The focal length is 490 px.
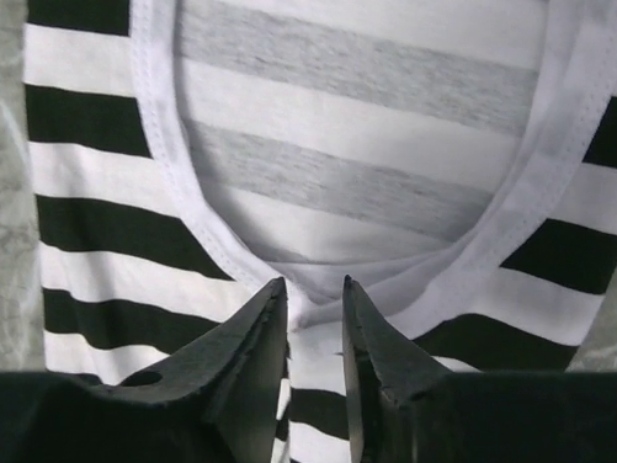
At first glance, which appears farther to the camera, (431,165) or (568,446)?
(431,165)

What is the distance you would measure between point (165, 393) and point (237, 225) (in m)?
0.112

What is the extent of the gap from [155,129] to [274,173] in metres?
0.042

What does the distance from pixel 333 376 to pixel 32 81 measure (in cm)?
14.6

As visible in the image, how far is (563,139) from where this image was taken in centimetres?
14.4

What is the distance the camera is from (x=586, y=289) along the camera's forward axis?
0.503ft

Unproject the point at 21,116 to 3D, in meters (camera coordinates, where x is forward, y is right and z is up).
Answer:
(0.180, -0.105, 0.042)

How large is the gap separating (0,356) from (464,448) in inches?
9.54

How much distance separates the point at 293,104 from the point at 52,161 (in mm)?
89

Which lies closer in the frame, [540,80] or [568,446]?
[568,446]

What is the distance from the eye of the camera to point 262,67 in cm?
15.6

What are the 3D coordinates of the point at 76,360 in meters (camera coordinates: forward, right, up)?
(0.203, -0.095, -0.053)

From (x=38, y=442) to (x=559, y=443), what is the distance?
36mm

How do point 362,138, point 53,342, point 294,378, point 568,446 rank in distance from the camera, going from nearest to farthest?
point 568,446
point 362,138
point 294,378
point 53,342

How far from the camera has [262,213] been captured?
171 mm

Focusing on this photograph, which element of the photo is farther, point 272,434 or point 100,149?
point 100,149

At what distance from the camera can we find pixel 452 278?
15.8 cm

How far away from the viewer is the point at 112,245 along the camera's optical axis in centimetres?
18.3

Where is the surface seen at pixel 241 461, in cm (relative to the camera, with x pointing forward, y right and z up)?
(8.8, -1.2, -4.2)

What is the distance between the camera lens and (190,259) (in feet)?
0.584

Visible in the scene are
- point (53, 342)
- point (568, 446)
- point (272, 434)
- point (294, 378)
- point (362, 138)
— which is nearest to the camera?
point (568, 446)

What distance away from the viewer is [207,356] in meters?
0.088

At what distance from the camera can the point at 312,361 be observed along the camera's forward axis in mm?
176
